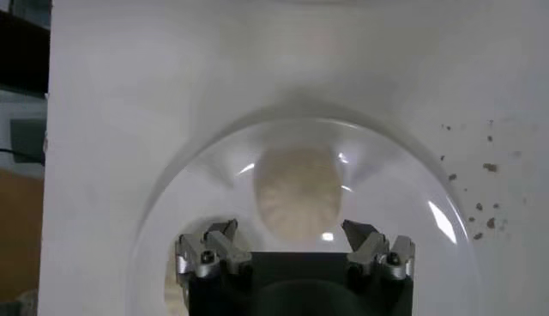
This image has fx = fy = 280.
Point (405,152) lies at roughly 0.256m from the camera.
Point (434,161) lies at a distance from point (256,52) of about 0.210m.
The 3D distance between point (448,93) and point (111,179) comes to 0.349m.
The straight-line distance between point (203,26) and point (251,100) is 0.091m.
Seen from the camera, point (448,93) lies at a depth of 0.284m.
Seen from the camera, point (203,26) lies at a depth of 0.284m.
